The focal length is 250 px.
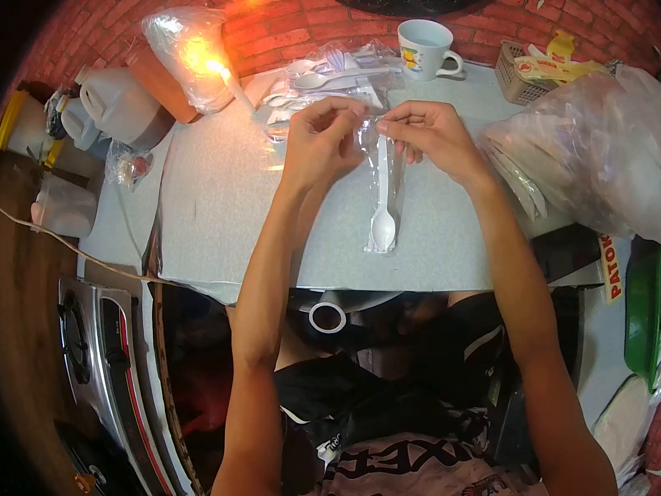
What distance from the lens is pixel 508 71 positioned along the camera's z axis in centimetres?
27.8

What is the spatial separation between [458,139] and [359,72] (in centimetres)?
20.7

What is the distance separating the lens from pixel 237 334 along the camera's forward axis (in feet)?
1.043

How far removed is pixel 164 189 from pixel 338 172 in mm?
366

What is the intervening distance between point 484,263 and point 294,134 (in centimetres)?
30.5

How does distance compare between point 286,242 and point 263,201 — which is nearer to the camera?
point 286,242

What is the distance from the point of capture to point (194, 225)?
409 mm

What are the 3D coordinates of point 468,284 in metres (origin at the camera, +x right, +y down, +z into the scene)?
(0.188, 0.050, 0.308)

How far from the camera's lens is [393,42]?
34.4cm

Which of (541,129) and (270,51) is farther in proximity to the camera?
(270,51)

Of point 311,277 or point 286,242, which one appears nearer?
point 286,242

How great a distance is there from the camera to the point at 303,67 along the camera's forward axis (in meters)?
0.348

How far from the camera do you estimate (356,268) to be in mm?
343

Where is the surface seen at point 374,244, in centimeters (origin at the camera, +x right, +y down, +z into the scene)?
(5.8, -0.5, 33.1)

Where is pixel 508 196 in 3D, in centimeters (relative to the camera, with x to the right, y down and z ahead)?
(26.1, -8.0, 30.3)

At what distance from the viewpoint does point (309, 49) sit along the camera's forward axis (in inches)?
14.86

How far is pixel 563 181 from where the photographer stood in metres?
0.207

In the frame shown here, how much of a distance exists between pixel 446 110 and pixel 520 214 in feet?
0.637

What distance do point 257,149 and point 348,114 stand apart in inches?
8.05

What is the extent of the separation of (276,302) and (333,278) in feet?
0.277

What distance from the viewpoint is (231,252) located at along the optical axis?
386 mm
